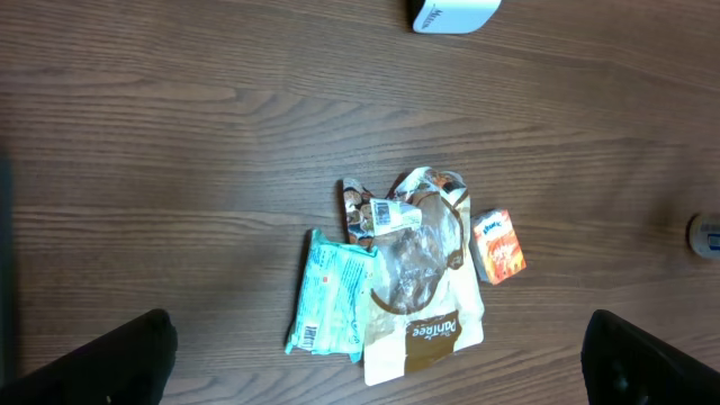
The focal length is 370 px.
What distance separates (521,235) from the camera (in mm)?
454

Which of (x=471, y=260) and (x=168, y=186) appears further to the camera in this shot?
(x=471, y=260)

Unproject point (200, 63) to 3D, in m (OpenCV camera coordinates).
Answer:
(-0.156, -0.136, 0.353)

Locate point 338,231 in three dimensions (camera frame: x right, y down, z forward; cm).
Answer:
(-2.5, 2.9, 38.9)

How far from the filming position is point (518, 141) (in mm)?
454

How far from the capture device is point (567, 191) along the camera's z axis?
1.556 feet

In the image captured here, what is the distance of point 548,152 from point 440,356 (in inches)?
11.29

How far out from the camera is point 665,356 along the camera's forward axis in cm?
6.9

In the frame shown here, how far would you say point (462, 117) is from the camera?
17.04 inches

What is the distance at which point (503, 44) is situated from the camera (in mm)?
450

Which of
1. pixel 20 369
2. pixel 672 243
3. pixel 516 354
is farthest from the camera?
pixel 672 243

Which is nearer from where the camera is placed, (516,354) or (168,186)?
(168,186)

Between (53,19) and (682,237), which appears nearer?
(53,19)

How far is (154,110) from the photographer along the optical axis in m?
0.342

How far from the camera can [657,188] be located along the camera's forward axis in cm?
51.9

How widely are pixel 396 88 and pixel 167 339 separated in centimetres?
36.9

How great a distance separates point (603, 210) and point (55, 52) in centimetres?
63.9

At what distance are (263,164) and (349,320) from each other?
0.179 m

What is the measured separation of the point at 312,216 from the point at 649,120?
1.641 ft

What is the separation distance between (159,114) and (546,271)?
475 mm

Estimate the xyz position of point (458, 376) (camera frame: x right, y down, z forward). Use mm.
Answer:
(114, 203, 428)

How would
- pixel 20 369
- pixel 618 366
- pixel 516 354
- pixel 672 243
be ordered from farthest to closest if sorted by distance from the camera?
pixel 672 243 → pixel 516 354 → pixel 20 369 → pixel 618 366

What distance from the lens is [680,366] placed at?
6.7 centimetres
